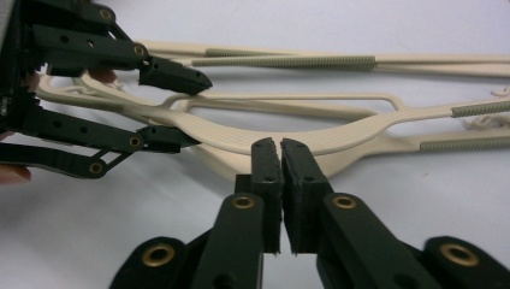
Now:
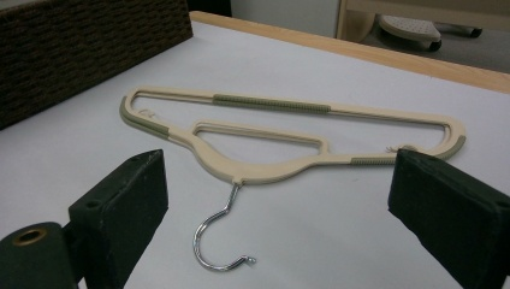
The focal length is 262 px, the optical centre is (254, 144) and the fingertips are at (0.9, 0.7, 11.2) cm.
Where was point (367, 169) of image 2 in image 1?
[439, 157]
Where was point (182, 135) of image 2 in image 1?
[165, 113]
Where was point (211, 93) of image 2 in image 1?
[201, 47]
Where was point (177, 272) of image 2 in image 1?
out of view
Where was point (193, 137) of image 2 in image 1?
[184, 115]
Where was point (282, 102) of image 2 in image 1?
[305, 56]
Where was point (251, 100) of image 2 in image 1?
[261, 55]
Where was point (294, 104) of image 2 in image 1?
[323, 57]
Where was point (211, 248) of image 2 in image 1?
out of view
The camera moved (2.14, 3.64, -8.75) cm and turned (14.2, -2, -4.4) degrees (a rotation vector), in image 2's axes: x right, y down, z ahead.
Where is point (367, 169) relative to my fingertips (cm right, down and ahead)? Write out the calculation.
In image 1: (439, 157)
Lens distortion: small
With the camera's turn undone = (439, 157) rotated by (-14.2, 2, 4.4) degrees = (459, 242)
Shift in x = 459 - 367 = 92 px
Pixels from centre = 459 - 254 = 205 px
Depth = (focal length * move right - pixels from centre * move ahead) / shift = (262 * 2.14 - 205 * (-8.75)) / 92 = (560.68 - (-1793.75)) / 92 = 2354.43 / 92 = 25.6 cm
Right of the camera = (x - centre x) * depth / focal length = (367 - 254) * 25.6 / 262 = 11.0 cm
Down from the camera = (y - centre y) * depth / focal length = (169 - 144) * 25.6 / 262 = 2.4 cm
Offset = (right, down, depth) - fingertips = (11.0, 2.4, 25.6) - (0.9, 0.7, 11.2) = (10.1, 1.7, 14.4) cm
Between the fingers? no
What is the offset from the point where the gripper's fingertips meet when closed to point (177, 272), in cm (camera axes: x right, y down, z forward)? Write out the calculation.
In image 1: out of view, so can't triangulate
Estimated depth ~ 19.7 cm
Right of the camera = (x - centre x) * depth / focal length = (177 - 254) * 19.7 / 262 = -5.8 cm
Down from the camera = (y - centre y) * depth / focal length = (272 - 144) * 19.7 / 262 = 9.6 cm
Offset = (right, down, depth) - fingertips = (-5.8, 9.6, 19.7) - (0.9, 0.7, 11.2) = (-6.7, 8.9, 8.5) cm
Between the fingers? no
